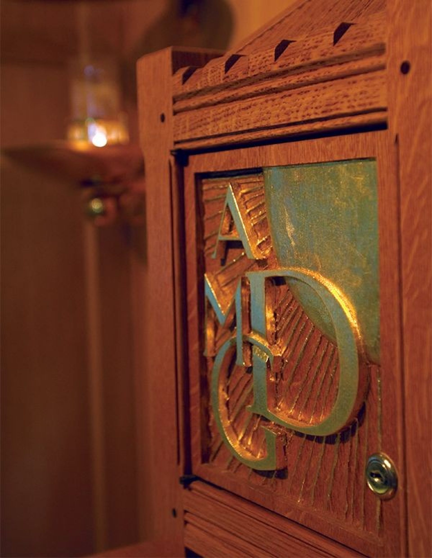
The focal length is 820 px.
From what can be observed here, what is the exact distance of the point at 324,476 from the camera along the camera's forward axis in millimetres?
597

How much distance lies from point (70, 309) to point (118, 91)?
1.48 feet

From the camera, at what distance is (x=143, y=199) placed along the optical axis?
1.49 metres

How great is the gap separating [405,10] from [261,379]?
29 cm

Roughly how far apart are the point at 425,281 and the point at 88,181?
943mm

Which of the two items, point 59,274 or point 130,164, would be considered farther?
point 59,274

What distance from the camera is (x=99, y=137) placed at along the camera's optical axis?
54.4 inches

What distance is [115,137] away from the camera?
140 cm

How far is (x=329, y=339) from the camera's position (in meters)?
0.59

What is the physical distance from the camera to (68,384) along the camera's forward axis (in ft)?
5.39

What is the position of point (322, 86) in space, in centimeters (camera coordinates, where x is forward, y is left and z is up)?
(56, -7, 13)

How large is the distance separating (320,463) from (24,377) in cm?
110

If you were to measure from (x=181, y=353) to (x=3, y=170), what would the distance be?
95 cm

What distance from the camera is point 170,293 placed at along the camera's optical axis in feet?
2.42

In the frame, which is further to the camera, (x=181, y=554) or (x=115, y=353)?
(x=115, y=353)

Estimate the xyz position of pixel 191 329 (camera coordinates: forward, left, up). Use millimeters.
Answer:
(727, 22, -45)

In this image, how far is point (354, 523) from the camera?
57cm

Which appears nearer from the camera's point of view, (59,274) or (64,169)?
(64,169)

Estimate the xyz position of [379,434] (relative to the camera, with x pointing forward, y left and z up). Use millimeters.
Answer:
(549, -110, -105)

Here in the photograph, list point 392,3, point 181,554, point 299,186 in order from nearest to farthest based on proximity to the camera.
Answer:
point 392,3 < point 299,186 < point 181,554

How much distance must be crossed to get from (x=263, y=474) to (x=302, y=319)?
14cm

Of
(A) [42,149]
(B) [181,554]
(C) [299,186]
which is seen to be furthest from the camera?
(A) [42,149]

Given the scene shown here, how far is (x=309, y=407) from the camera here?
0.61 metres
